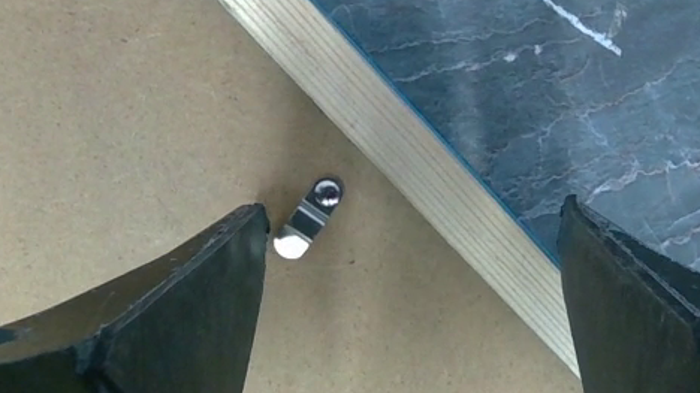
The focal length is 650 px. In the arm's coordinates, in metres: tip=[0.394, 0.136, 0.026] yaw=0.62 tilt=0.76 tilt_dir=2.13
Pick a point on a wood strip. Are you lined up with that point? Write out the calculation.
Wood strip: at (419, 163)
Where the gripper would land if lowered vertically: (410, 211)
Offset right in the image ≈ 0.002 m
Offset up in the image ≈ 0.012 m
Image right, in the arm's axes = (cos(yaw), sin(yaw)) = (cos(0.62), sin(0.62)) = (0.814, 0.581)
Image up, in the arm's axes = (-sin(yaw), cos(yaw)) = (-0.581, 0.814)
Move = offset right * image right + offset up * image up = 0.002 * (0.814, 0.581) + 0.012 * (-0.581, 0.814) = (-0.005, 0.011) m
Goal = tip + move = (0.394, 0.136) + (-0.005, 0.011) = (0.389, 0.147) m
Length of the move = sqrt((-0.005)^2 + 0.011^2) = 0.012 m
Lined up (within 0.02 m)? 0.012 < 0.02, so yes
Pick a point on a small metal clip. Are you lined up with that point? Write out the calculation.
Small metal clip: at (317, 205)
Where the gripper would land if lowered vertically: (410, 211)
Offset right in the image ≈ -0.022 m
Offset up in the image ≈ 0.002 m
Image right, in the arm's axes = (cos(yaw), sin(yaw)) = (cos(0.62), sin(0.62)) = (0.814, 0.581)
Image up, in the arm's axes = (-sin(yaw), cos(yaw)) = (-0.581, 0.814)
Move = offset right * image right + offset up * image up = -0.022 * (0.814, 0.581) + 0.002 * (-0.581, 0.814) = (-0.019, -0.011) m
Goal = tip + move = (0.394, 0.136) + (-0.019, -0.011) = (0.375, 0.125) m
Length of the move = sqrt((-0.019)^2 + (-0.011)^2) = 0.022 m
Lined up (within 0.02 m)? 0.022 >= 0.02, so no
